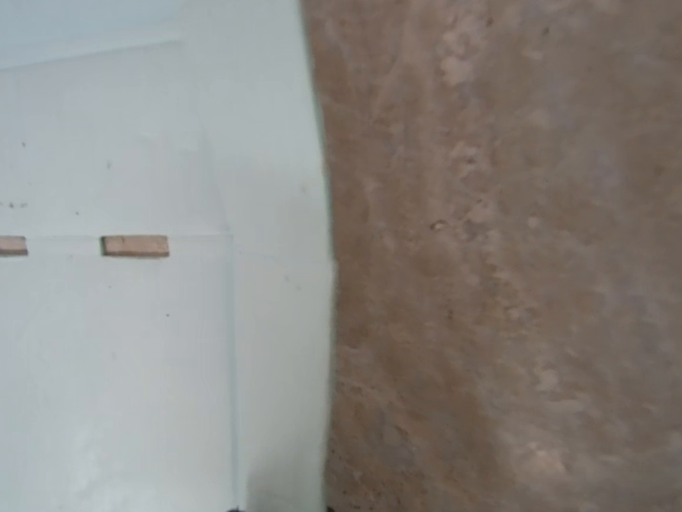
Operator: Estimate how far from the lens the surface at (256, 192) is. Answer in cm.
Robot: ~8.9 centimetres.
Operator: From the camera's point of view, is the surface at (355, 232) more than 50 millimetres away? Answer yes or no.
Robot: Yes.
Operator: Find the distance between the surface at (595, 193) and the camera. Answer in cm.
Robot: ~8.4 centimetres.
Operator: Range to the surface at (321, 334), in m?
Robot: ~0.090 metres.
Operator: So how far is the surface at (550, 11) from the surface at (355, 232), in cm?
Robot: ~4.8 centimetres.
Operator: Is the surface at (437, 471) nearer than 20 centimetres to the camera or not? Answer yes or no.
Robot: Yes.
